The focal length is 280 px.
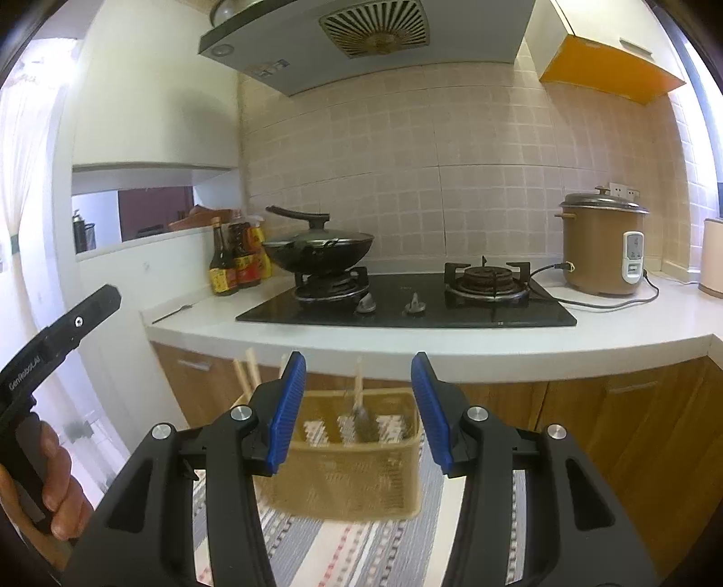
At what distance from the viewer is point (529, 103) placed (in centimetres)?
65.7

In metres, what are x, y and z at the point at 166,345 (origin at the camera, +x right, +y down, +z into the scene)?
(-0.540, 0.144, 0.632)

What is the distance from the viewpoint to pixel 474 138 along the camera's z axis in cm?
76.9

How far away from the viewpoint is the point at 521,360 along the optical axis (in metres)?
0.346

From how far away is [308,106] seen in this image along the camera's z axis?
90.0 cm

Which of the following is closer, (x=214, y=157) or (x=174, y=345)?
(x=174, y=345)

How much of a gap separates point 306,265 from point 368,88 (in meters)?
0.716

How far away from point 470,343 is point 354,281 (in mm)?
435

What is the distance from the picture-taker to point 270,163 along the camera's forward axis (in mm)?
1017

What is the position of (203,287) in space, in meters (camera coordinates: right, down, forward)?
(-0.567, -0.021, 0.896)

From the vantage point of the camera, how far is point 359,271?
0.740 m

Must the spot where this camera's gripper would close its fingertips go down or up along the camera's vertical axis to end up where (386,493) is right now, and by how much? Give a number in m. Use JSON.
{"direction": "down", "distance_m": 0.155}

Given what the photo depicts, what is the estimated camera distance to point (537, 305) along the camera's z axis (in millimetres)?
485

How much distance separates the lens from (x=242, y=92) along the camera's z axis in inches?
37.46

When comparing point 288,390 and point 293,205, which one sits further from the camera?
point 293,205

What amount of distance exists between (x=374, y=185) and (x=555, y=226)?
2.154 feet

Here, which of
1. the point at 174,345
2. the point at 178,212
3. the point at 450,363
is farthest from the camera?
the point at 178,212

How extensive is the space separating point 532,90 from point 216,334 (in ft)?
3.989

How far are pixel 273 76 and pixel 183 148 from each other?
40.9 cm

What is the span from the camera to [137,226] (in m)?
1.308

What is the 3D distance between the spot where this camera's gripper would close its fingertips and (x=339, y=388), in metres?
0.376

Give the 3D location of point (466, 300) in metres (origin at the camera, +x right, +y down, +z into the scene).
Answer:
(0.231, 0.014, 0.578)

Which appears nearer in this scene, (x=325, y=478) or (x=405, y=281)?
(x=325, y=478)

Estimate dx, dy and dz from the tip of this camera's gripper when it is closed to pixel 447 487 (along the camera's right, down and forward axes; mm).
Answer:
(104, 196, 134)

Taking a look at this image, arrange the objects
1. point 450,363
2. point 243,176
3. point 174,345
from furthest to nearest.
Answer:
point 243,176
point 174,345
point 450,363

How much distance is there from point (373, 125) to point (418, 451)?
98.0 centimetres

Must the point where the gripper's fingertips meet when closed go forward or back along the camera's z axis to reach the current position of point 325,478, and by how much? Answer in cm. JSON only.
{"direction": "forward", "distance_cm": 8.3}
